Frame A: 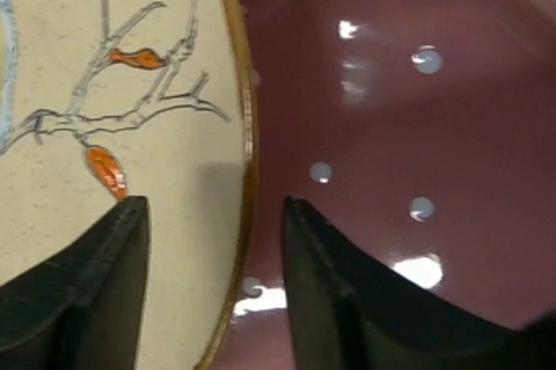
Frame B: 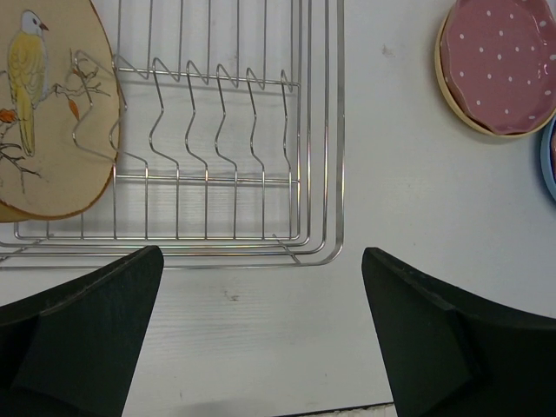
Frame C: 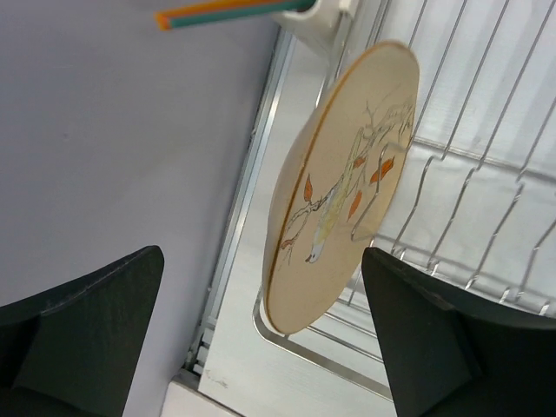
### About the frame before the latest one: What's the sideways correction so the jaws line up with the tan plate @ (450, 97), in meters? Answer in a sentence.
I'd say 0.22 metres to the right.

